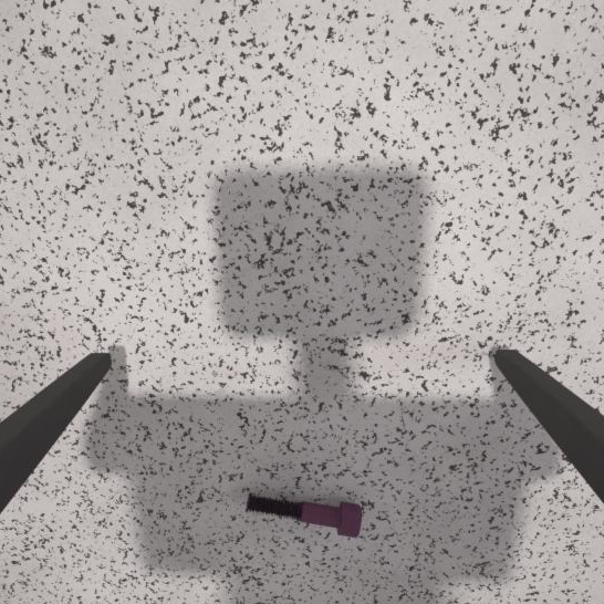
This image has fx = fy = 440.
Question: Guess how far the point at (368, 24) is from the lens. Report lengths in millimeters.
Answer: roughly 96 millimeters

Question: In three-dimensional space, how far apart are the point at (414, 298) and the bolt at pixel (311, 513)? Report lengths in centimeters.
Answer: roughly 7.1 centimeters

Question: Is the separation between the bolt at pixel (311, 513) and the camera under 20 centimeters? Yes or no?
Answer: yes

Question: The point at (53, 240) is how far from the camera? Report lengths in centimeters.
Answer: roughly 11.5 centimeters

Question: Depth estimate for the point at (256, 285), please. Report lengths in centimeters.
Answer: roughly 11.6 centimeters

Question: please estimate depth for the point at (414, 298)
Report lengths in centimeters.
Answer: roughly 11.4 centimeters

